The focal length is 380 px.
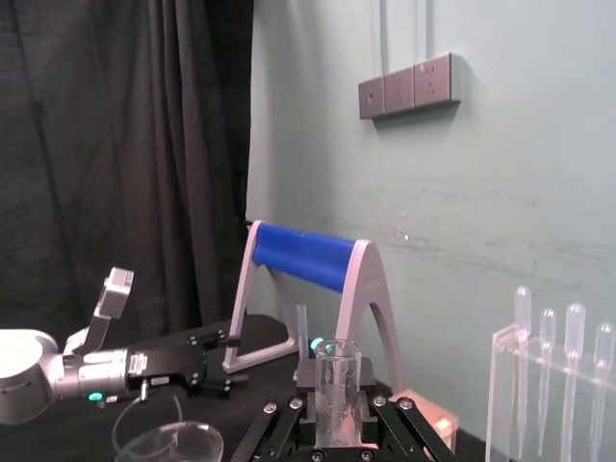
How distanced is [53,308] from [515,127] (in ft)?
4.42

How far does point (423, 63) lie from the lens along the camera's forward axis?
2.519 feet

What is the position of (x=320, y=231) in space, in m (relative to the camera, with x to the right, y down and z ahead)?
(0.029, -0.018, 1.201)

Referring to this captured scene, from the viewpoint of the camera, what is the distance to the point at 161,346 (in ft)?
2.63

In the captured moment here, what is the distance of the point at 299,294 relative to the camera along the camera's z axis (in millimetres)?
1377

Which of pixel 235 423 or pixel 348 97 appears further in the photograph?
pixel 348 97

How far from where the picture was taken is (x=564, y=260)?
633 millimetres

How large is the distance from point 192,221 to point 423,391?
74.4cm

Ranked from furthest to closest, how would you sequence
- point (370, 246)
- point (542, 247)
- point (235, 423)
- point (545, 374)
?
point (542, 247), point (235, 423), point (370, 246), point (545, 374)

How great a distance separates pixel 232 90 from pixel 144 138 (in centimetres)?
31.6

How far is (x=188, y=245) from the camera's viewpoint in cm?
114.3

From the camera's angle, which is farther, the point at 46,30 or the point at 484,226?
the point at 46,30

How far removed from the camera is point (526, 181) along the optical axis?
0.67 meters

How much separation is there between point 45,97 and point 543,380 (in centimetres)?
134.9

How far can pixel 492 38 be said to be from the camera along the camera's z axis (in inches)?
26.92

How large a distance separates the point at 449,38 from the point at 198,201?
0.71 metres

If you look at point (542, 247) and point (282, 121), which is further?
point (282, 121)

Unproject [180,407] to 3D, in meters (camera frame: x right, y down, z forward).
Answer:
(-0.209, 0.271, 0.599)

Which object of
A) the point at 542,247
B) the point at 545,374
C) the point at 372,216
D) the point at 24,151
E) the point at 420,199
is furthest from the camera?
the point at 24,151

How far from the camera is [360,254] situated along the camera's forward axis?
470 millimetres

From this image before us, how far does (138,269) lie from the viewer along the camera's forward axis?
1.22m

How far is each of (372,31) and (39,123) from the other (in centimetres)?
97.2

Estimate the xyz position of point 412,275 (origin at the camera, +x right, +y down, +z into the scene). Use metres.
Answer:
(0.243, 0.093, 0.915)
